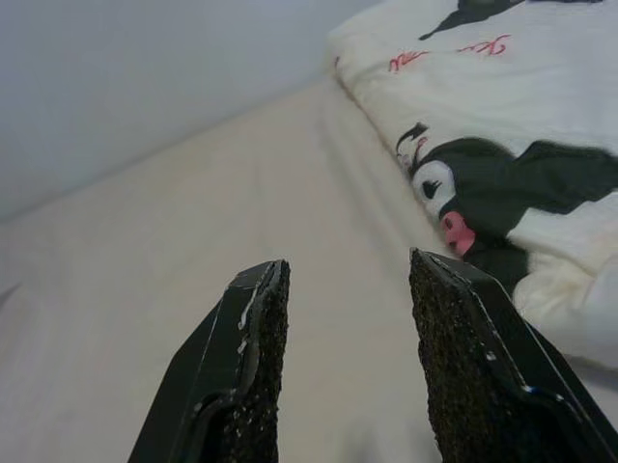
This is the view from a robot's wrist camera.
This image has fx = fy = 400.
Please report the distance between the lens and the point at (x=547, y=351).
The depth is 6.3cm.

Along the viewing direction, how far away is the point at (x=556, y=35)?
The depth is 41.6cm.

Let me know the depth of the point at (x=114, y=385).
The camera is 36.1cm from the point at (x=114, y=385).

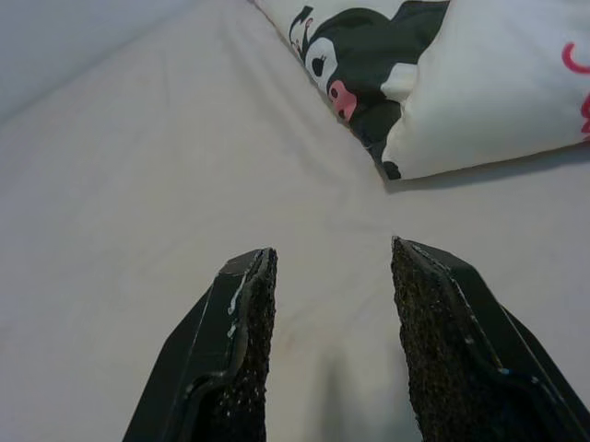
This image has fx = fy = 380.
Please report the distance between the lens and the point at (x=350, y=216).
The depth is 27.0cm.

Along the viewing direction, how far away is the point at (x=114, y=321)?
The depth is 30.4cm.

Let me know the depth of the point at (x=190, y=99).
The camera is 48.6cm from the point at (x=190, y=99).

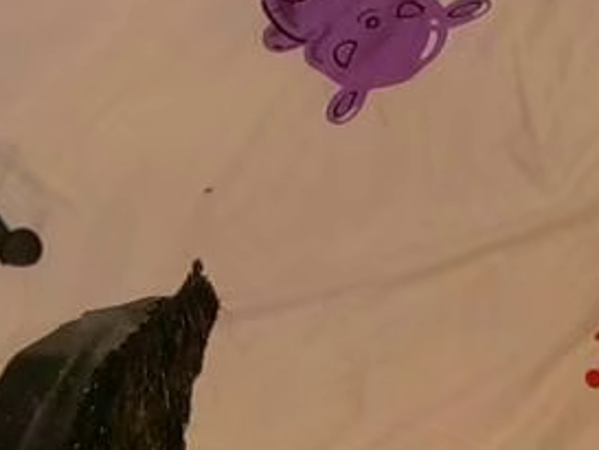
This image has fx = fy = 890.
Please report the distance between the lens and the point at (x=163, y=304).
The depth is 9.9cm.

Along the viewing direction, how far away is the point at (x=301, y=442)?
The depth is 32.4cm.

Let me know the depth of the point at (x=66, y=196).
The camera is 41.6cm from the point at (x=66, y=196).

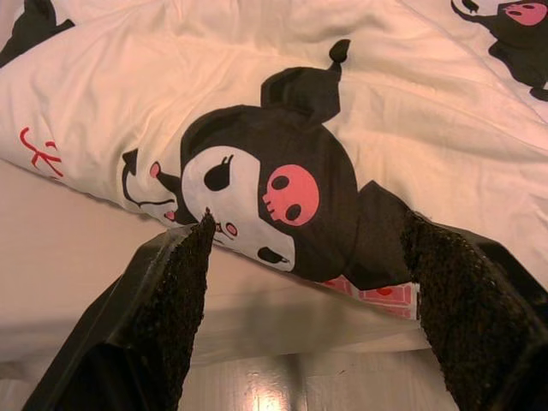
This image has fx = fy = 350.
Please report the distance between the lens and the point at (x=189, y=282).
The depth is 8.7cm.

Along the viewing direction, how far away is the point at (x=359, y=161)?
The depth is 22.2cm.

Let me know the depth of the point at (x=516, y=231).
The camera is 19.2cm from the point at (x=516, y=231).

